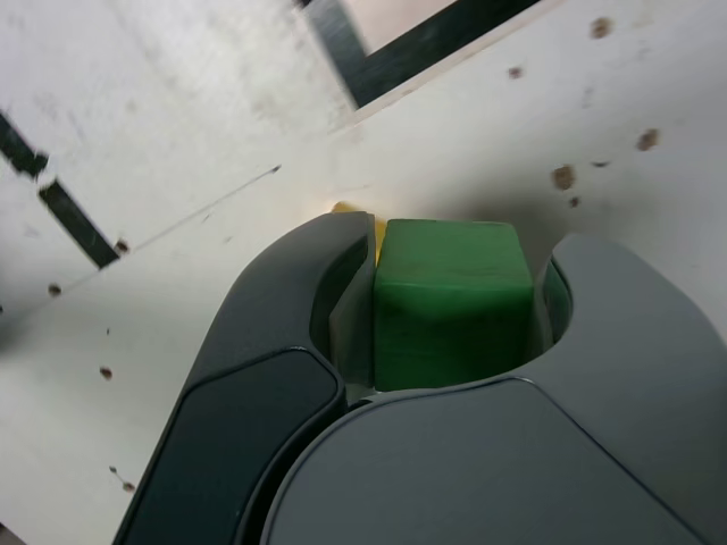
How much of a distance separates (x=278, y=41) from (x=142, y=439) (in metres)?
0.29

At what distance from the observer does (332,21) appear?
0.648 feet

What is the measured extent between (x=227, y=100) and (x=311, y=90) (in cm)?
4.3

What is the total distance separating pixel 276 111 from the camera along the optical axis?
21.8cm

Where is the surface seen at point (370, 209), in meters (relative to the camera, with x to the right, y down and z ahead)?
(0.006, -0.033, 0.232)

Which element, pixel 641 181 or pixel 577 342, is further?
pixel 641 181

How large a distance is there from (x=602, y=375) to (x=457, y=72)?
0.17 metres

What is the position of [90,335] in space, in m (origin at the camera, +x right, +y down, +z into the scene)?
(-0.180, 0.042, 0.294)

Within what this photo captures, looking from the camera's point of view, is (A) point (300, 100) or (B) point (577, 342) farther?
(A) point (300, 100)

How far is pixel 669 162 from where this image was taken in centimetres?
20.3

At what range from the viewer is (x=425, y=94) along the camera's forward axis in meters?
0.21

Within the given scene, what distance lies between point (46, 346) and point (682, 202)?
392 millimetres

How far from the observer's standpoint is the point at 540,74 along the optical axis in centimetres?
19.6

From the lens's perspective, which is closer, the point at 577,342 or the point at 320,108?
the point at 577,342

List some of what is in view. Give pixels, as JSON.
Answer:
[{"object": "small matte green cube", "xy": [451, 298]}]

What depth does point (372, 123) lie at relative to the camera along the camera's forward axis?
0.21 m

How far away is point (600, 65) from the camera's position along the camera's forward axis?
0.19 meters

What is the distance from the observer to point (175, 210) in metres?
0.25
